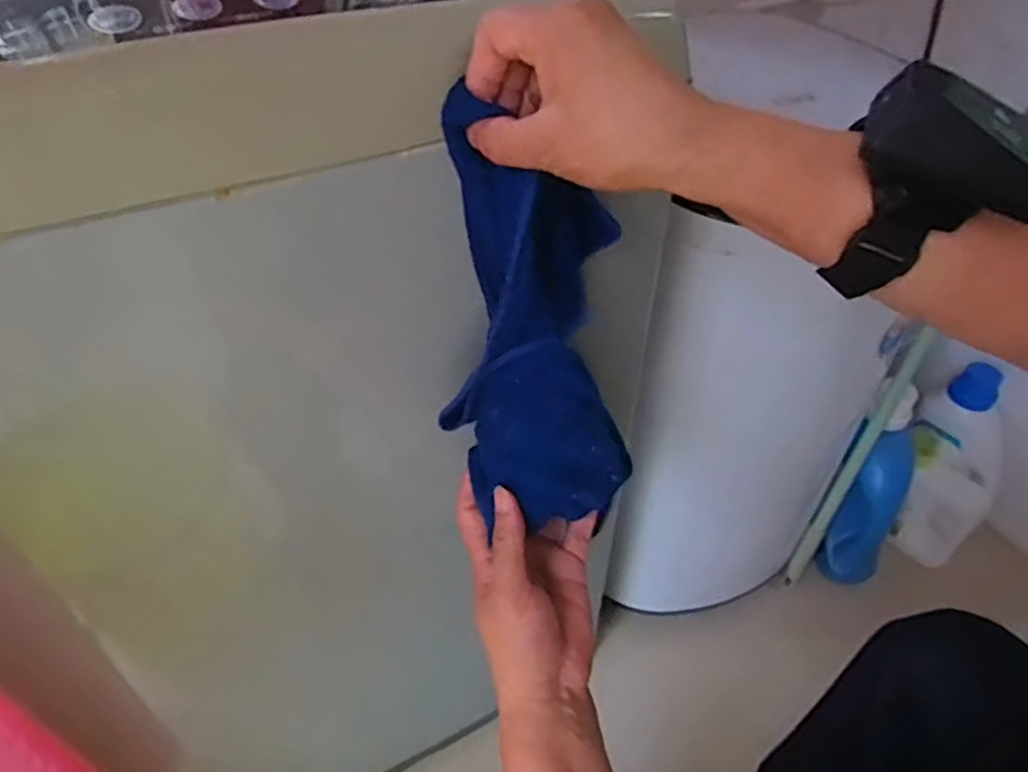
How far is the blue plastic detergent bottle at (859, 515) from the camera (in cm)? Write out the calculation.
Edges: (906, 428), (837, 582)
Actual span ~ 24.6 cm
Apparent span = sqrt((906 - 837)**2 + (582 - 428)**2) = 169 px
Focal length ~ 680 px
Depth = focal length * actual span / apparent span = 680 * 24.6 / 169 = 99.0 cm
